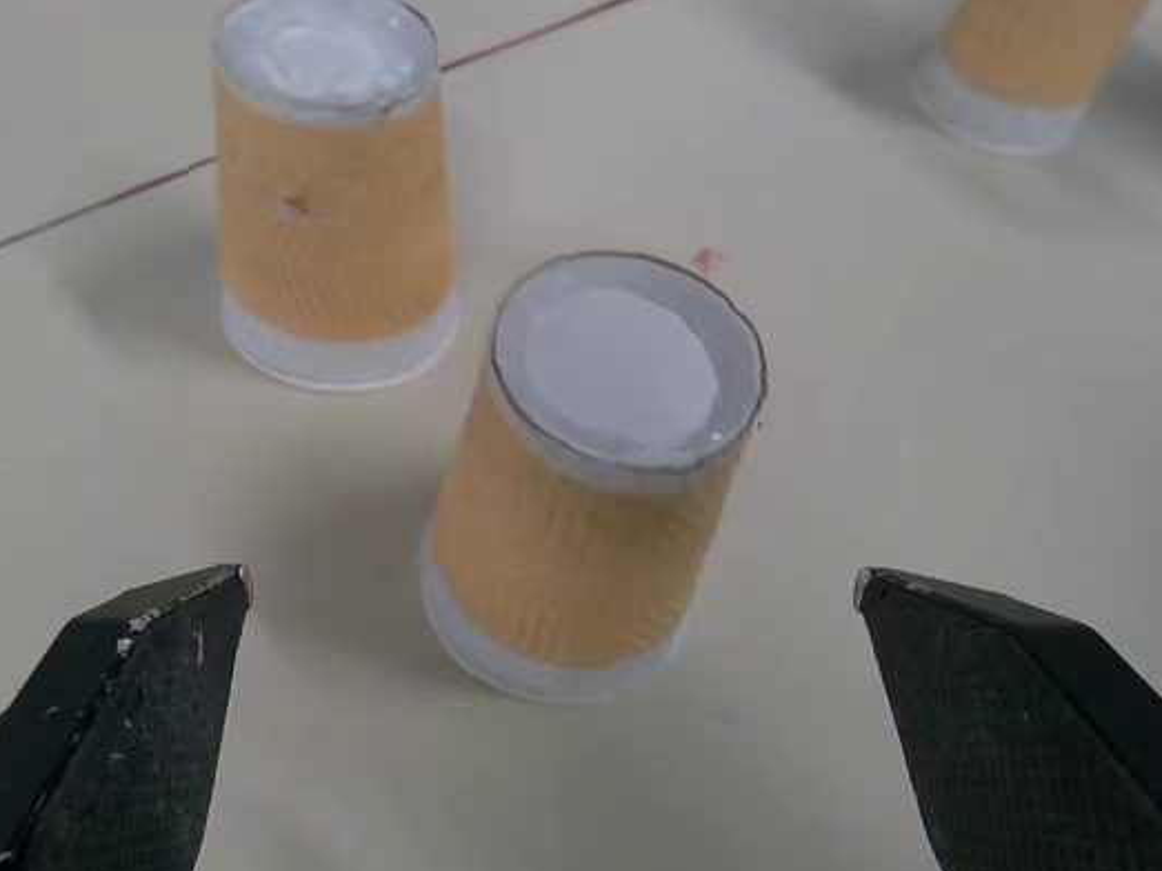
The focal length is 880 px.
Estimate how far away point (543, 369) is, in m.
0.167
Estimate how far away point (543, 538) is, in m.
0.179
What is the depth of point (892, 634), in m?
0.097
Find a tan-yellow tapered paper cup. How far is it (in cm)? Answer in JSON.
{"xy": [618, 394], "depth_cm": 16.7}
